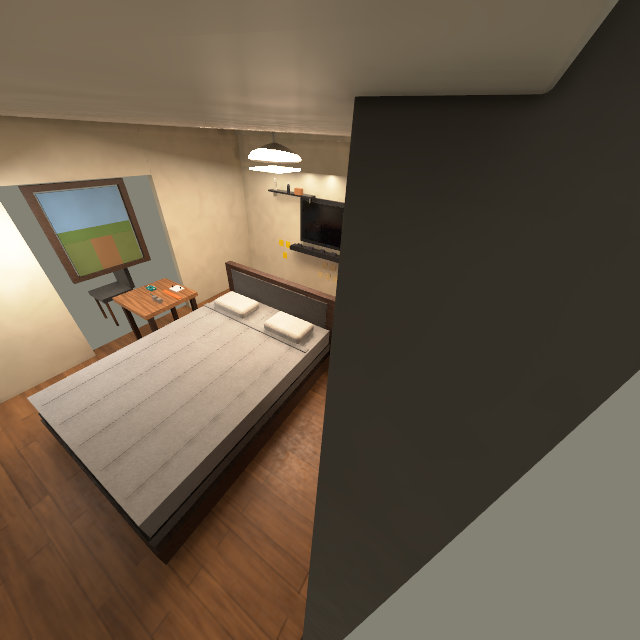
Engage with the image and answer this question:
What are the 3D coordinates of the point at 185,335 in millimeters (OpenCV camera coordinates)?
(-1618, 187, 3099)

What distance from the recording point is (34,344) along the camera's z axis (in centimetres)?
300.5

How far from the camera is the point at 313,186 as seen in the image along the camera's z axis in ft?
13.300

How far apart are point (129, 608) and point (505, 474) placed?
2.829m

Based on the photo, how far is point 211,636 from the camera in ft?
5.434

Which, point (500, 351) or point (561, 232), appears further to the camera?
point (500, 351)

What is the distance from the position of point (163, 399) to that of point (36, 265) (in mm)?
2158

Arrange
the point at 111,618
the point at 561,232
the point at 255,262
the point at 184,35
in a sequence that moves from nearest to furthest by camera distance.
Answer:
the point at 184,35
the point at 561,232
the point at 111,618
the point at 255,262

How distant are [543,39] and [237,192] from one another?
17.808 feet

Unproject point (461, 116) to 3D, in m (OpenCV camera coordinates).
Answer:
(0.037, -0.054, 0.068)

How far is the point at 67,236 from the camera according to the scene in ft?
9.611

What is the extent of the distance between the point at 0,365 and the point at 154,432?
90.89 inches

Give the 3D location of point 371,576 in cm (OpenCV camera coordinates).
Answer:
(5.5, 27.3, 27.4)

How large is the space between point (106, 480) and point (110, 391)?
2.894 ft

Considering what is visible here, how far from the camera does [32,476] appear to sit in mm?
2348

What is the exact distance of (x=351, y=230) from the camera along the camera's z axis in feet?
0.326

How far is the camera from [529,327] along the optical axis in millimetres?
83

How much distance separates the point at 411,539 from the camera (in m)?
0.191

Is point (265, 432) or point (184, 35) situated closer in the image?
point (184, 35)

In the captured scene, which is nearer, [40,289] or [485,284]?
[485,284]

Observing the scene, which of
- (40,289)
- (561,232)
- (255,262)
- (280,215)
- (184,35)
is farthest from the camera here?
(255,262)

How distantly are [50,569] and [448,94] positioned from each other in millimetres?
3268

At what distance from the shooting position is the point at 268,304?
3.695 m
